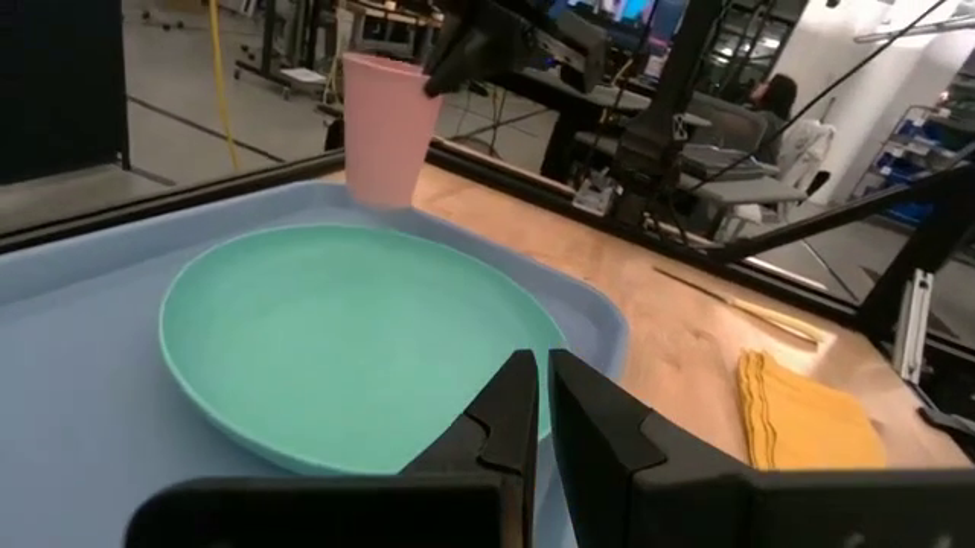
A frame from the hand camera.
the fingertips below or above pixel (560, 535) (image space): above
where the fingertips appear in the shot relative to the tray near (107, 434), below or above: above
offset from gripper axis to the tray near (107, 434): 19.9 cm left and 9.8 cm down
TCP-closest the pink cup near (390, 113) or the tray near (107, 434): tray
